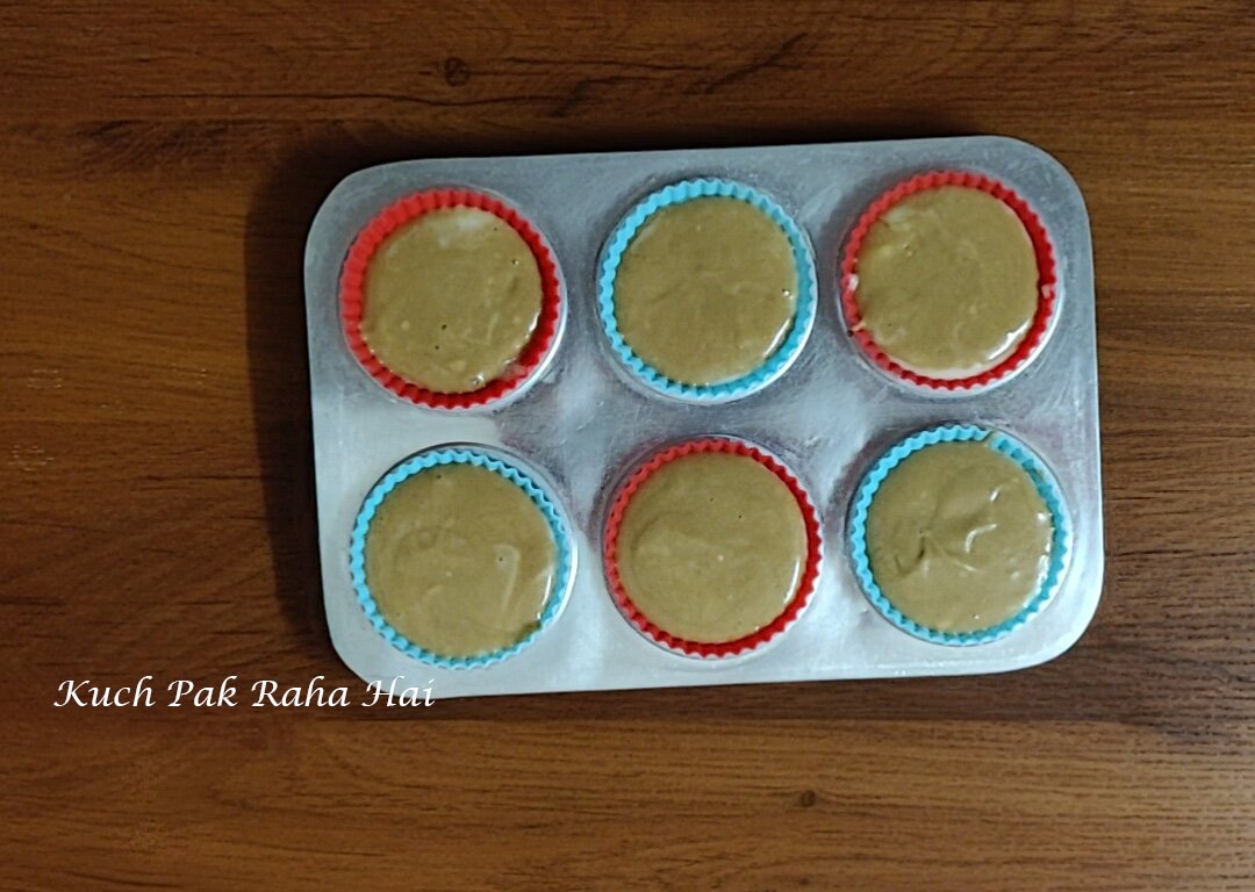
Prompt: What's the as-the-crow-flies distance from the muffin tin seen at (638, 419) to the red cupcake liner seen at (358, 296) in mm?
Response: Roughly 101 millimetres in a straight line.

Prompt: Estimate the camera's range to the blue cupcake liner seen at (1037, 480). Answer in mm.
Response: The blue cupcake liner seen at (1037, 480) sits about 673 millimetres away.

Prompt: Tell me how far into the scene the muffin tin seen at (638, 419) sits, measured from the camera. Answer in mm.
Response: Roughly 680 millimetres.

